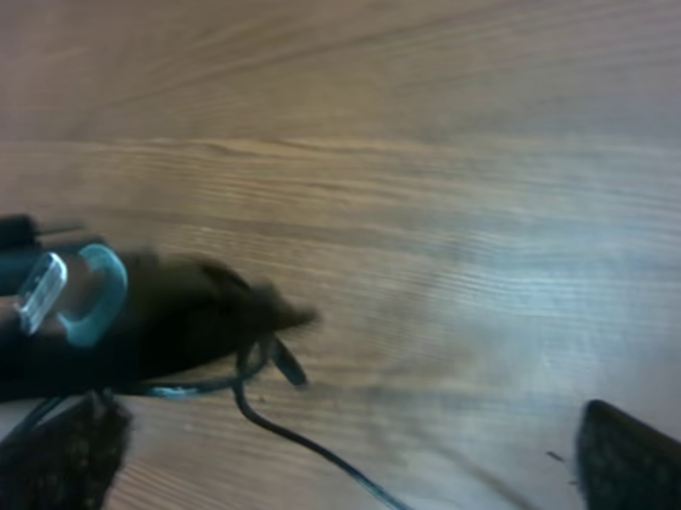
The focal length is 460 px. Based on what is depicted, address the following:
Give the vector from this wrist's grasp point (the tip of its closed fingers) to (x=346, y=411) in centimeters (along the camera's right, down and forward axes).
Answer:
(0.1, 7.4, 22.3)

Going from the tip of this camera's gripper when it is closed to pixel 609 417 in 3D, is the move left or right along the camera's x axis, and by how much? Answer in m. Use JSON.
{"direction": "right", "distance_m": 0.046}

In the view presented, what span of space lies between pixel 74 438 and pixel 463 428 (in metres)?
0.25

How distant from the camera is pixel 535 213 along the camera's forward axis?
11.31 inches

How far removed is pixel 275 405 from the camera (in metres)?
0.34

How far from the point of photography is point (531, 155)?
296 millimetres

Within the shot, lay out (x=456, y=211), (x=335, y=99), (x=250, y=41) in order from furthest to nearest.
1. (x=250, y=41)
2. (x=335, y=99)
3. (x=456, y=211)

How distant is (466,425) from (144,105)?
0.43 m

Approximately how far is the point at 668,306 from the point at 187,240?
361 millimetres

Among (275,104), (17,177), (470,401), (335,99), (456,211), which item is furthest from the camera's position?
(17,177)

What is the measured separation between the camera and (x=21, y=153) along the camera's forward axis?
559 mm

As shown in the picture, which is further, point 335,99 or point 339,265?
point 335,99

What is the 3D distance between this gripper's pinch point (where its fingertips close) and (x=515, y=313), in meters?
0.21

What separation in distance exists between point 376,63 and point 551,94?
0.14 m

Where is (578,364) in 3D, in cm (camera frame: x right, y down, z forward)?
(13.8, 6.4, 26.1)

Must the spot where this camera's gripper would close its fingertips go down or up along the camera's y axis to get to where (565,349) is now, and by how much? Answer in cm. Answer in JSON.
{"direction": "down", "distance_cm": 2.1}

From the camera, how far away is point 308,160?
0.37 meters

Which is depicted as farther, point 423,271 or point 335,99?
point 335,99

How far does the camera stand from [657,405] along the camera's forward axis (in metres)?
0.24

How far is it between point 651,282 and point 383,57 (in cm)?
24.8

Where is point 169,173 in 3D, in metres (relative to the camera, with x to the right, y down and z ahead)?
(-0.161, -0.077, 0.441)

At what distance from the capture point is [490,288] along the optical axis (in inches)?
11.47

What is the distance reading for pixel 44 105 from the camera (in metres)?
0.56

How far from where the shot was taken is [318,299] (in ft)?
1.13

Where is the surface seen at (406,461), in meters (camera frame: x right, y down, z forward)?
(0.043, 0.133, 0.294)

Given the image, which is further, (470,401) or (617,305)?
(470,401)

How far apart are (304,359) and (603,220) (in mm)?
220
